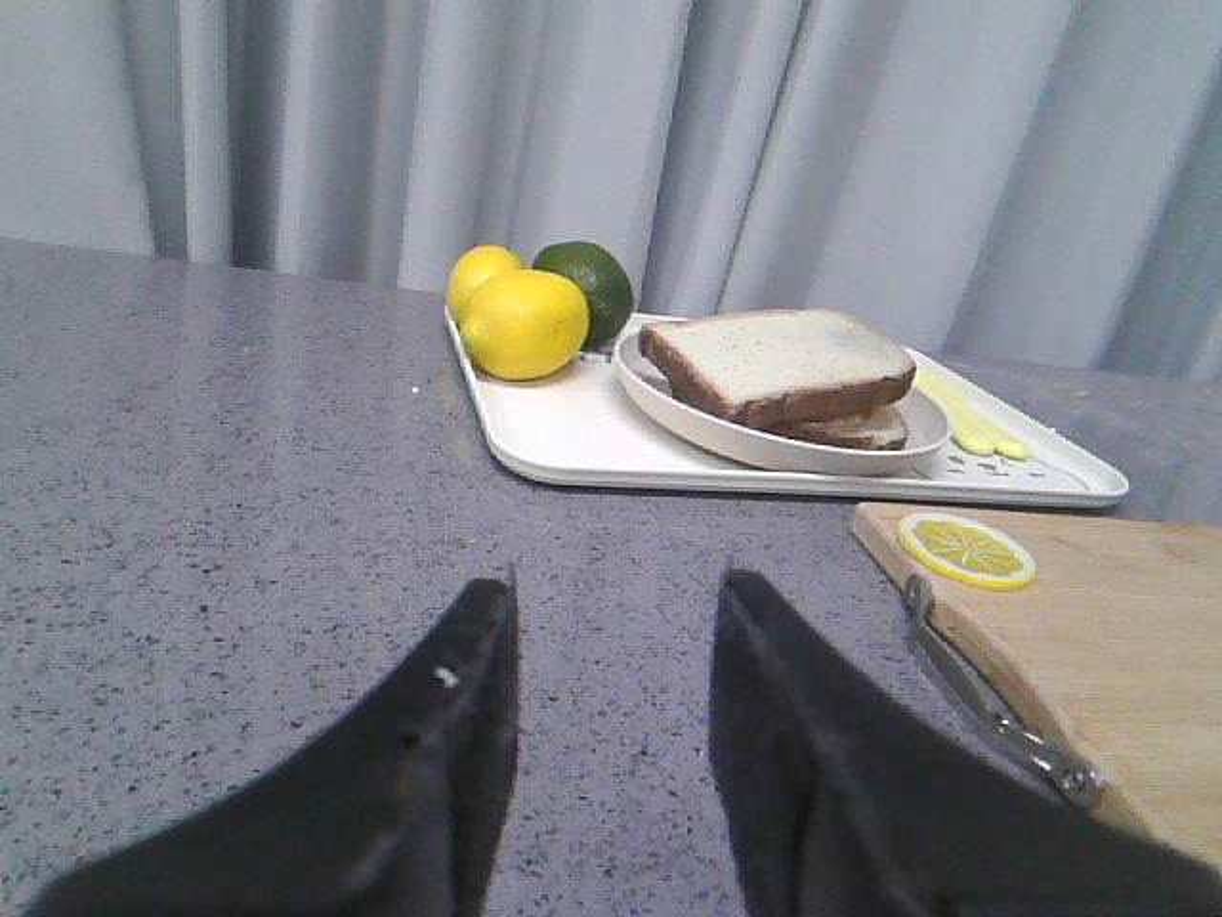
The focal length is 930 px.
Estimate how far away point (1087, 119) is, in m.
0.789
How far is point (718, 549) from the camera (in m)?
0.405
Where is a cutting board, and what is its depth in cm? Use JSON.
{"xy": [1100, 654], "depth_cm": 35.5}
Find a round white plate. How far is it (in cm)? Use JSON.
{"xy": [753, 447], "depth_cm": 46.7}
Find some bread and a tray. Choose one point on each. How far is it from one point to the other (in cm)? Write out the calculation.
Bread: pixel (770, 367), depth ≈ 51.6 cm
Tray: pixel (566, 428), depth ≈ 50.1 cm
Difference across the image ≈ 11.7 cm
Depth difference = 51.6 − 50.1 = 1.5 cm
Total distance = √(difference across the image² + depth difference²) = √(11.7² + 1.5²) = 11.8 cm
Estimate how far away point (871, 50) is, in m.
0.719
